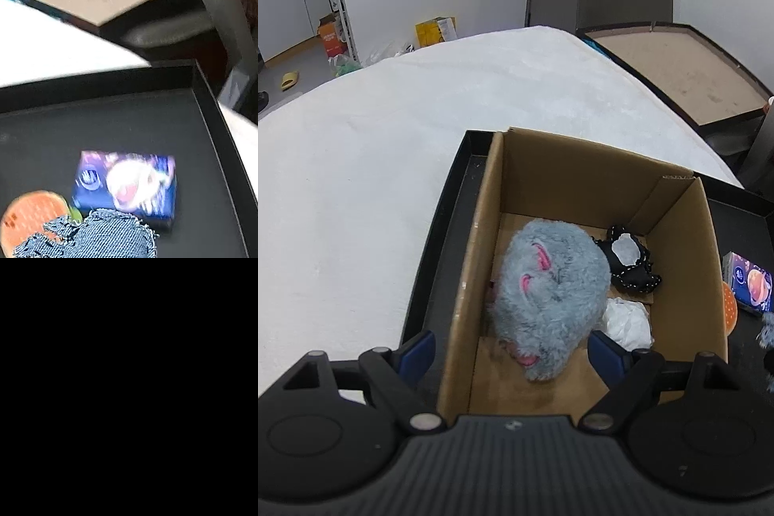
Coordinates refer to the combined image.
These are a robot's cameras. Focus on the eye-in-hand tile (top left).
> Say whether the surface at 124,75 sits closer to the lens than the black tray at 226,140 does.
no
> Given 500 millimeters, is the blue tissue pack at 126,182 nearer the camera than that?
yes
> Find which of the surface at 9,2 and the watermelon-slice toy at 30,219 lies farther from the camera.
the surface at 9,2
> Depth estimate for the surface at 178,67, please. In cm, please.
32.4 centimeters
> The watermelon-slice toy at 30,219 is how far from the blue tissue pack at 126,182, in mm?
71 millimeters
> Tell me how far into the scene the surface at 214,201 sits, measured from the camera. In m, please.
0.253 meters
